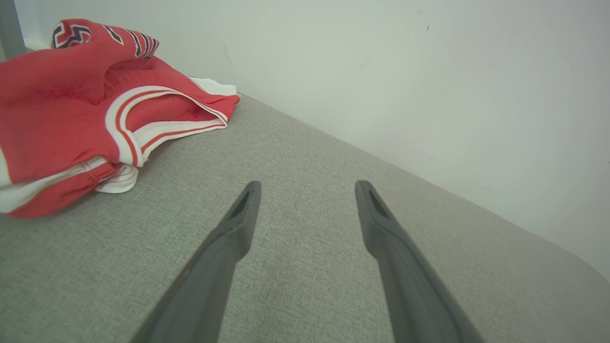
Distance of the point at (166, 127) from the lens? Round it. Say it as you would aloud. ten inches
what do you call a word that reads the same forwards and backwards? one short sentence it's called a palindrome.
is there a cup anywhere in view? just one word no
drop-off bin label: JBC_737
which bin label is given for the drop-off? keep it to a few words bin JBC_737
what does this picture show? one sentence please a red piece of clothing with white trim lies crumpled on a grey surface by a pale wall, with two dark gripper fingers in the foreground.
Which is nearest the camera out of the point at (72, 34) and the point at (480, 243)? the point at (72, 34)
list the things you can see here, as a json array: ["red and white garment", "grey surface", "pale wall", "gripper fingers"]
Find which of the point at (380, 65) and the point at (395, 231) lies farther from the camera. the point at (380, 65)
